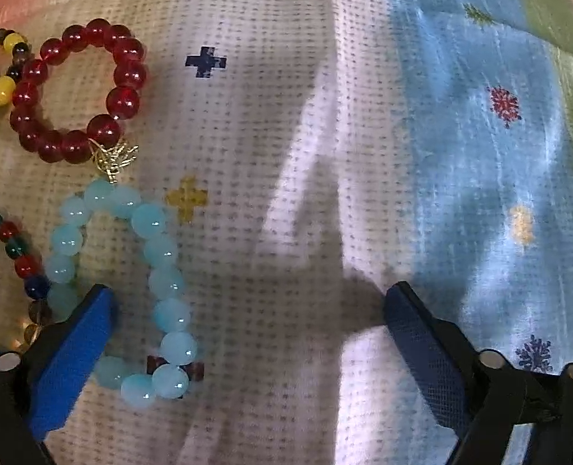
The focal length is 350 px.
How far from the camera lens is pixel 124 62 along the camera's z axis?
11.7 cm

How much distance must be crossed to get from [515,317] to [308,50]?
137 mm

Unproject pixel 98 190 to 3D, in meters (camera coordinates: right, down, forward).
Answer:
(-0.067, -0.014, 0.111)

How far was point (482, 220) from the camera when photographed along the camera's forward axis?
0.399ft

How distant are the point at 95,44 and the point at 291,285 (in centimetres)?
13.6

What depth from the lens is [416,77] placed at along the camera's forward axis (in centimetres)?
13.1

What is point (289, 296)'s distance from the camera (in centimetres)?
10.9

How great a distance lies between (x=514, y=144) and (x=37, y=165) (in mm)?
209

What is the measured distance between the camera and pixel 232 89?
12.2 centimetres

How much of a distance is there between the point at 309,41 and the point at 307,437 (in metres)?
0.148

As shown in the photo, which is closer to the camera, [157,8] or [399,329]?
[399,329]

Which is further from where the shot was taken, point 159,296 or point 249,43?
point 249,43

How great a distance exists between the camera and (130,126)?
117mm

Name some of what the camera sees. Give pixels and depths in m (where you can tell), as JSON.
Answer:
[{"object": "pale blue bead bracelet", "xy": [151, 279]}, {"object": "cloth", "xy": [425, 111], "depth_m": 0.128}]

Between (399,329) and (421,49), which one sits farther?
(421,49)

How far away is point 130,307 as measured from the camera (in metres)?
0.106

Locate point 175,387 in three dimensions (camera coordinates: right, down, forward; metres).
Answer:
(-0.034, 0.050, 0.098)

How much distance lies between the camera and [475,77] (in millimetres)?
136
